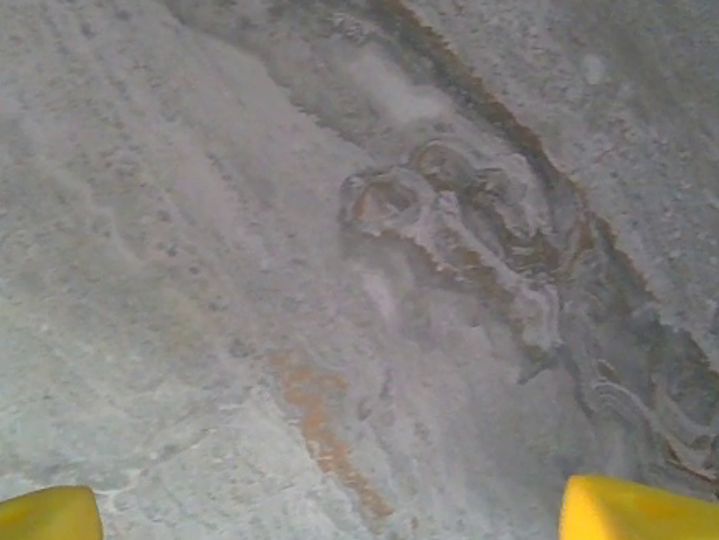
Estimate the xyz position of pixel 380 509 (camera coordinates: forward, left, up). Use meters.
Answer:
(0.218, -0.007, -0.080)

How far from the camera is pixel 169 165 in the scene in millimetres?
178

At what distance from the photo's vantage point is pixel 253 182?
18.9cm

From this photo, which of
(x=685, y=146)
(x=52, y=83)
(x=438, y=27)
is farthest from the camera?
(x=685, y=146)

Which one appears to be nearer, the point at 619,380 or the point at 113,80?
the point at 113,80

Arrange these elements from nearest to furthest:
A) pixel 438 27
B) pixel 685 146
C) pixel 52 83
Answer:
pixel 52 83, pixel 438 27, pixel 685 146

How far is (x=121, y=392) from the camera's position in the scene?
17.8 centimetres

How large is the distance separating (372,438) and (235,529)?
0.170 ft

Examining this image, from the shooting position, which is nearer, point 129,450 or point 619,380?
point 129,450

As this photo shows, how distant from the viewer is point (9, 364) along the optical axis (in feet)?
0.541

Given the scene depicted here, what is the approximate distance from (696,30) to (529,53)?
8.2cm

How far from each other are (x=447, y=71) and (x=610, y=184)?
0.081m

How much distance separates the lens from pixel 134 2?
0.559 feet

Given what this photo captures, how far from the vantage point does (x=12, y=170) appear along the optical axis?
6.34 inches

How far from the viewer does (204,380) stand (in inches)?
7.40

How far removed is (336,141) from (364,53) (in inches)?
1.13

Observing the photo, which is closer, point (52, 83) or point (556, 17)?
point (52, 83)

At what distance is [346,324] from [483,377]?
0.189 ft

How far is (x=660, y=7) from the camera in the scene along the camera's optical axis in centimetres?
25.1

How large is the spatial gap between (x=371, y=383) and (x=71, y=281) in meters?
0.098

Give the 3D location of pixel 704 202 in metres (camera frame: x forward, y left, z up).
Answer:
(0.271, -0.139, 0.027)

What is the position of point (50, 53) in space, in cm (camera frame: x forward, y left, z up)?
(16.2, 8.0, 5.6)

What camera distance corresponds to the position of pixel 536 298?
0.238 m
